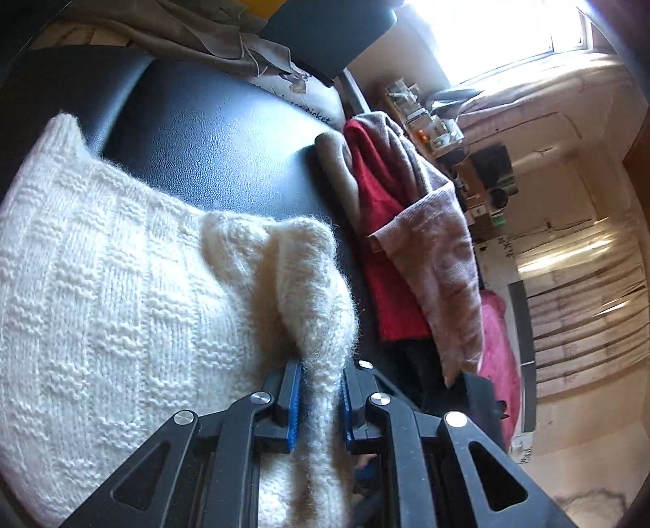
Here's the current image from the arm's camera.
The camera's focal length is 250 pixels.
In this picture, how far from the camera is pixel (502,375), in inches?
47.3 inches
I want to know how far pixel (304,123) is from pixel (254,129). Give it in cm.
13.1 centimetres
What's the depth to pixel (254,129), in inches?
11.0 inches
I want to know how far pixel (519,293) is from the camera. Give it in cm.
220.5 centimetres
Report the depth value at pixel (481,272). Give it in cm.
251.8 centimetres
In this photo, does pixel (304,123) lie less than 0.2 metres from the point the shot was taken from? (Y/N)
N
